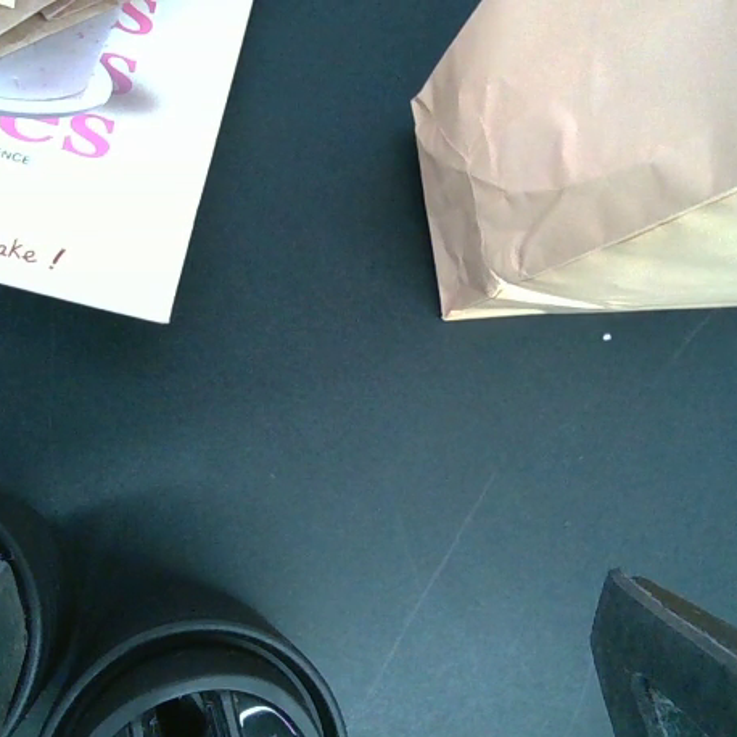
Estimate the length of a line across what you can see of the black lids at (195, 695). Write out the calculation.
True span ≈ 7.4 cm
Edge pixels: (63, 695), (330, 695)
Apparent span = 330 - 63 = 267 px
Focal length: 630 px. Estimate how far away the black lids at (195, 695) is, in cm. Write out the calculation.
Distance = focal length * true span / apparent span = 630 * 7.4 / 267 = 17.5 cm
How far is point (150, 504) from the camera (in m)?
0.253
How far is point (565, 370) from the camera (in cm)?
30.9
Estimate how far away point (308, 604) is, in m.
0.260
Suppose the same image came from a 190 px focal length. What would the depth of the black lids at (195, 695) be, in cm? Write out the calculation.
Distance = focal length * true span / apparent span = 190 * 7.4 / 267 = 5.3 cm
